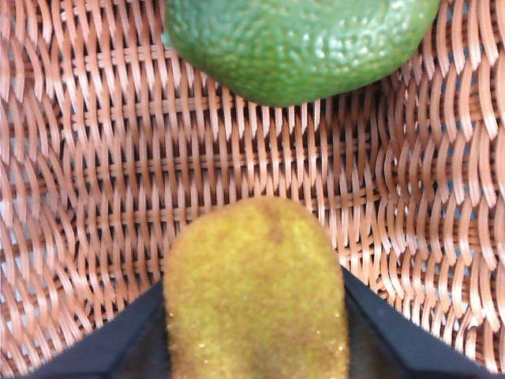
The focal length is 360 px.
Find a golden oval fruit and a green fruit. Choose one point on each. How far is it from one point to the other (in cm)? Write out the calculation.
Golden oval fruit: pixel (252, 292), depth ~ 8.6 cm
Green fruit: pixel (299, 39), depth ~ 10.0 cm
Difference across the image ~ 6.8 cm
Depth difference = 10.0 - 8.6 = 1.4 cm
Total distance = sqrt(difference across the image**2 + depth difference**2) = sqrt(6.8**2 + 1.4**2) = 6.9 cm
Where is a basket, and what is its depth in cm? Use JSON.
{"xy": [237, 158], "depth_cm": 15.1}
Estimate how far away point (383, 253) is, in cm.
15.3
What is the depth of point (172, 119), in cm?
14.9
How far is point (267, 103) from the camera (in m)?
0.123
